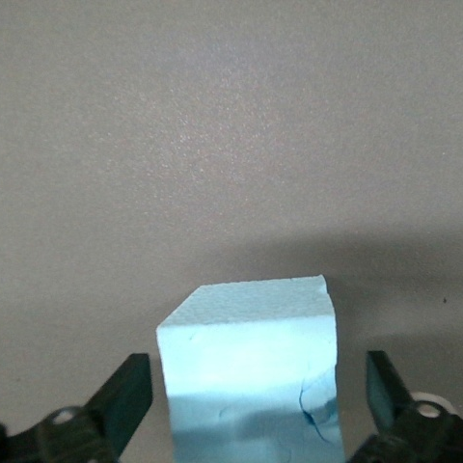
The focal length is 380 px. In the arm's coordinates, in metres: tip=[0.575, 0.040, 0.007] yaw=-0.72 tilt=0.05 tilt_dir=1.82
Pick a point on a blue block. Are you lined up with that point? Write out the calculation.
Blue block: at (252, 377)
Spot straight below the gripper: (260, 377)
Error right in the image: about 0.003 m
Error up in the image: about 0.021 m
Image right, in the arm's axes = (cos(yaw), sin(yaw)) = (cos(-0.72), sin(-0.72)) = (0.752, -0.659)
Image up, in the arm's axes = (-sin(yaw), cos(yaw)) = (0.659, 0.752)
Move = error right * image right + error up * image up = 0.003 * (0.752, -0.659) + 0.021 * (0.659, 0.752) = (0.016, 0.014) m
Target = tip + move = (0.575, 0.040) + (0.016, 0.014) = (0.591, 0.054) m
Length of the move = sqrt(0.016^2 + 0.014^2) = 0.021 m
Lined up (within 0.02 m)? 0.021 >= 0.02, so no
